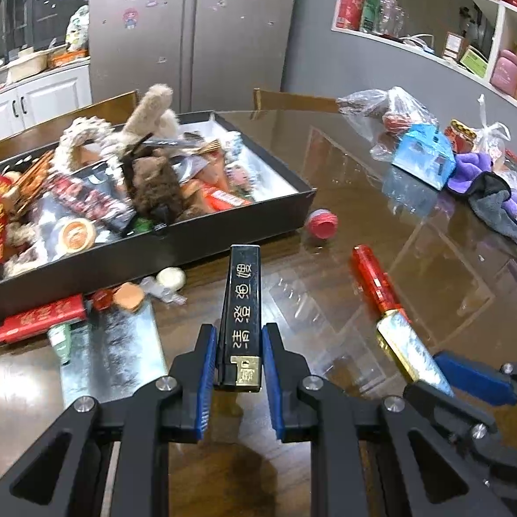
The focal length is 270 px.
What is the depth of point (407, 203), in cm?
30.5
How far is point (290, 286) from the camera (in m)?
0.199
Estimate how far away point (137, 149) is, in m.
0.163
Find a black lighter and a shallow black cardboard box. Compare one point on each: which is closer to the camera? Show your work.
Black lighter: pixel (240, 331), depth ≈ 12.0 cm
Shallow black cardboard box: pixel (134, 257), depth ≈ 16.5 cm
Compare the depths: 12.0 < 16.5
Closer to the camera: black lighter
